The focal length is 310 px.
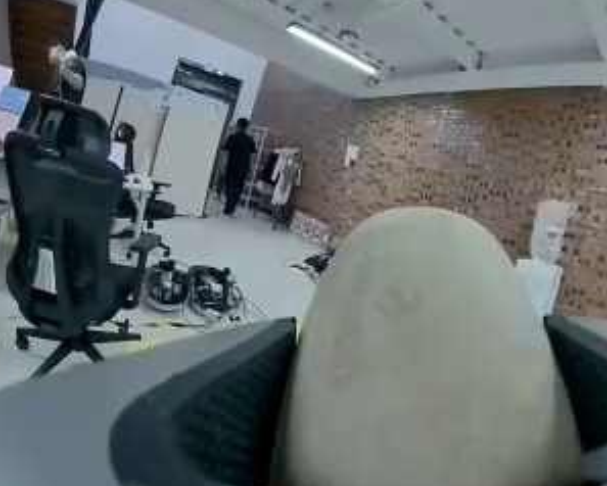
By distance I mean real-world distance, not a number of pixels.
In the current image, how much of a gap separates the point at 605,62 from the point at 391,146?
2728mm

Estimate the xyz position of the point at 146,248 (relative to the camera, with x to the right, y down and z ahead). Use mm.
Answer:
(-705, 39, 1437)

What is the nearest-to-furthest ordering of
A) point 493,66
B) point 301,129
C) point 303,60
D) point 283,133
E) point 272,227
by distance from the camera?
1. point 493,66
2. point 303,60
3. point 272,227
4. point 301,129
5. point 283,133

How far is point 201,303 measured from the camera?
2348 millimetres

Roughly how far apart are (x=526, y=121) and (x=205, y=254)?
11.828ft

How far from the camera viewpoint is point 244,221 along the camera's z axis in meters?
5.564

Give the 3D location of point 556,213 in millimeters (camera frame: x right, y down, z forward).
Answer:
(1885, -153, 1809)

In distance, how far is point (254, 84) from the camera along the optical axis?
7.271 meters

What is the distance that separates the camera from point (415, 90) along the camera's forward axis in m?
3.422

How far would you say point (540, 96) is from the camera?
203.2 cm

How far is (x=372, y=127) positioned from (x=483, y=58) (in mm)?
1880

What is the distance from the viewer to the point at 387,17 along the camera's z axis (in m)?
2.636

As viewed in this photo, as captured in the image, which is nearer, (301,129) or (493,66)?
(493,66)

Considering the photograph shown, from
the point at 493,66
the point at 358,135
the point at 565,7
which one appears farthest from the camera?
the point at 358,135

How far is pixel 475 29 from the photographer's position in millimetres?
2205

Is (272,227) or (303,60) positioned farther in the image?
(272,227)

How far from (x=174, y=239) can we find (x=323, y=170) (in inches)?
102.72

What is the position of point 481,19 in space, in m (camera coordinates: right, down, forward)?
(1.510, -2.060, 2.016)

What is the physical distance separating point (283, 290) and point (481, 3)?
3182mm

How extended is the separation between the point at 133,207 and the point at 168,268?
73.2cm

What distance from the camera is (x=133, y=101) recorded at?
13.482 ft

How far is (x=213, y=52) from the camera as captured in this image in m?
6.542
